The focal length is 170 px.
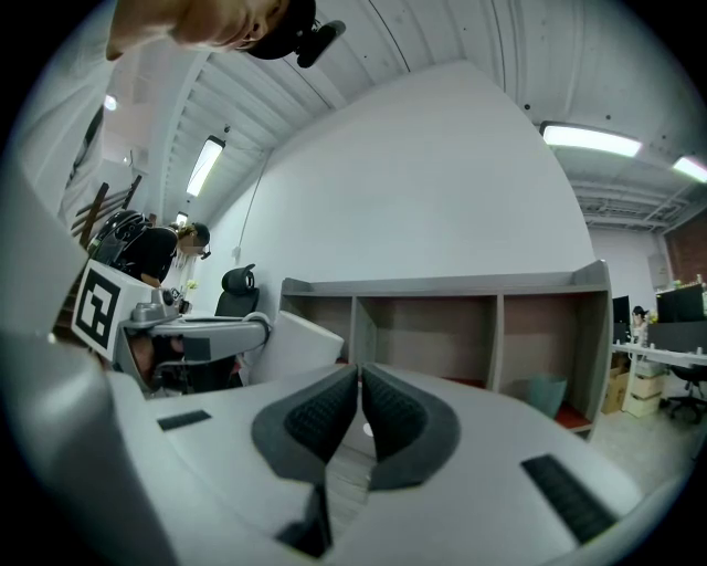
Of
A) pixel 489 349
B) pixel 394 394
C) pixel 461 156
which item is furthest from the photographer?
pixel 461 156

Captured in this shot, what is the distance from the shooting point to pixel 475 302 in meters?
0.368

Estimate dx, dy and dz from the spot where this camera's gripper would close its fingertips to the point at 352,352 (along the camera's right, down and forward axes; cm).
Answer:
(-0.1, 11.2, 26.9)

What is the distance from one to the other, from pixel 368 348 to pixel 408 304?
0.167 metres

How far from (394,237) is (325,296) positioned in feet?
0.949

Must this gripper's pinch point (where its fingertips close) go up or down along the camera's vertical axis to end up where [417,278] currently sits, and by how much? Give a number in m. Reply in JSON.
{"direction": "up", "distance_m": 0.065}

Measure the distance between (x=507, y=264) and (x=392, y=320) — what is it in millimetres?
347

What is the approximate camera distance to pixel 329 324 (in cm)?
57.8

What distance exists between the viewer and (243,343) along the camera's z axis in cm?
13.6

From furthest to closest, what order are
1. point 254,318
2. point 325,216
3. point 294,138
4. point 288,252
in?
point 294,138 → point 288,252 → point 325,216 → point 254,318

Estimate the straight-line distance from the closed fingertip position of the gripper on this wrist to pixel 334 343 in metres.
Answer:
0.078

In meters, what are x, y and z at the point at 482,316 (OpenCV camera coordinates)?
(0.313, 0.086, 0.352)

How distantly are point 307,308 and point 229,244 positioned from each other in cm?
147.4

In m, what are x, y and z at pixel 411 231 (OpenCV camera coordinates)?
(0.173, -0.158, 0.495)

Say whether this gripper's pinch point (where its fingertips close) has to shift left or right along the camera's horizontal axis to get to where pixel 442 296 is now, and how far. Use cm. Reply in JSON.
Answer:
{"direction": "right", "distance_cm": 18.1}

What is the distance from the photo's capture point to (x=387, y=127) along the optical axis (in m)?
0.638

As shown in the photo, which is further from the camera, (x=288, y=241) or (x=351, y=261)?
(x=288, y=241)

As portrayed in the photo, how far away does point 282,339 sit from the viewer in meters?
0.162

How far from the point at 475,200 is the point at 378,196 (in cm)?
33.7

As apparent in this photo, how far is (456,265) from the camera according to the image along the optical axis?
0.409m

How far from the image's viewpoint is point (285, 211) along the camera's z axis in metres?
0.921

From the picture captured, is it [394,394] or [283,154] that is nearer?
[394,394]

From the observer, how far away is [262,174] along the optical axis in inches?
54.84

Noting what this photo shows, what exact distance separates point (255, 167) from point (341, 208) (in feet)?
6.128

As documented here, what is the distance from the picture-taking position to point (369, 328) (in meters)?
0.448

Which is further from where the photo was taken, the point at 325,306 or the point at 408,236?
the point at 325,306

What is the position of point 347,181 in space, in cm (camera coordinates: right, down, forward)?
(-4.0, -45.7, 69.2)
